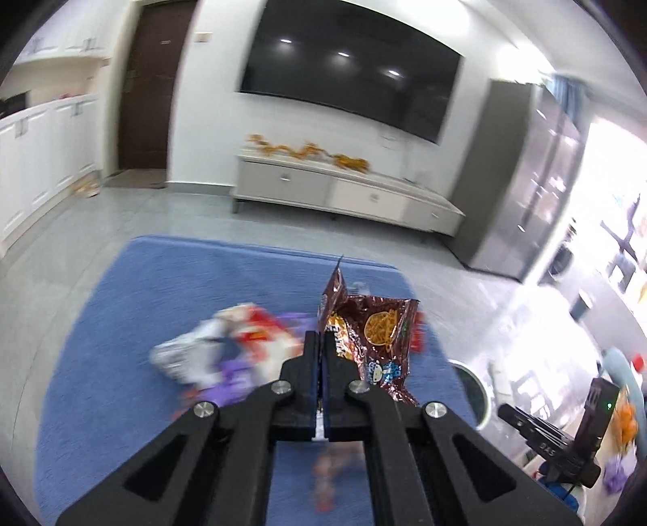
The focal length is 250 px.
the blue rug at (154, 291) observed depth (m): 0.32
estimated depth of the brown snack wrapper at (374, 336) (m): 0.15
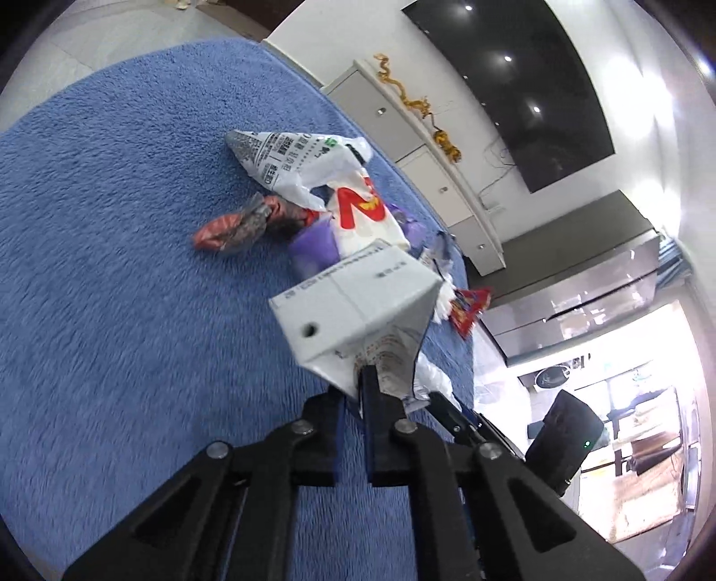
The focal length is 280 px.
the milk carton at (353, 309) observed depth (m): 0.10
estimated depth of the point at (512, 387) (m): 2.41
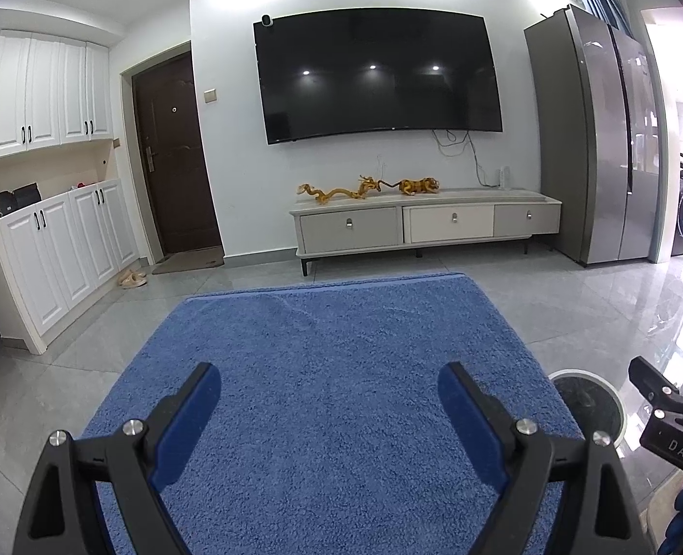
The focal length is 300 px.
the television at (377, 76) observed depth (m): 1.49
estimated depth of the blue fleece cloth at (334, 357) (m): 0.38
